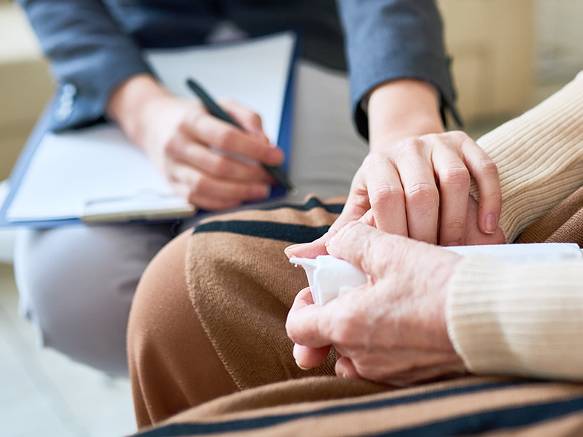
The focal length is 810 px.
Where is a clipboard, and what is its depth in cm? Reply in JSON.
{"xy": [122, 166], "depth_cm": 69.4}
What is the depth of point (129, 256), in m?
0.632
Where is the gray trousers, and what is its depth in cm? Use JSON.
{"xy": [118, 257], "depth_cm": 62.8}
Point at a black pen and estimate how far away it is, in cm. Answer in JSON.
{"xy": [233, 122], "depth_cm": 66.6}
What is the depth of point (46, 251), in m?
0.640
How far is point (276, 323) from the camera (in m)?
0.484
